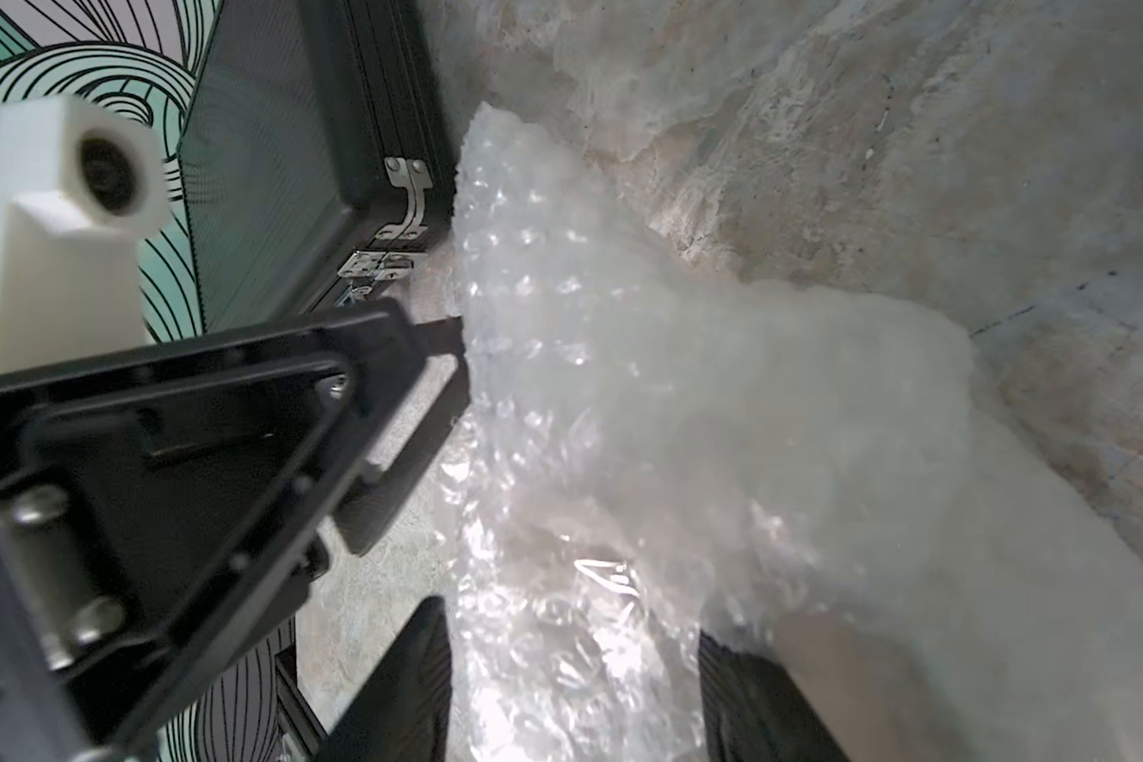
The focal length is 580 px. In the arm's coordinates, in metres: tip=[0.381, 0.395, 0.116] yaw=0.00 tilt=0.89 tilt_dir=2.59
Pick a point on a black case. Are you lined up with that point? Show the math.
Black case: pixel (315, 144)
Going straight down, the gripper lands at: (627, 599)
Error right in the picture ≈ -0.223 m
Error up in the picture ≈ 0.113 m
Picture right, in the arm's axes = (cos(yaw), sin(yaw)) = (cos(0.00), sin(0.00)) = (1.000, 0.000)
Picture up, in the arm's axes = (-sin(yaw), cos(yaw)) = (0.000, 1.000)
Move = error right * picture right + error up * picture up = -0.223 * (1.000, 0.000) + 0.113 * (0.000, 1.000) = (-0.223, 0.113) m
Target = tip + move = (0.381, 0.395) + (-0.223, 0.113) = (0.158, 0.508) m
Distance to move = sqrt((-0.223)^2 + 0.113^2) = 0.250 m
Lined up (within 0.02 m)? 0.250 >= 0.02, so no
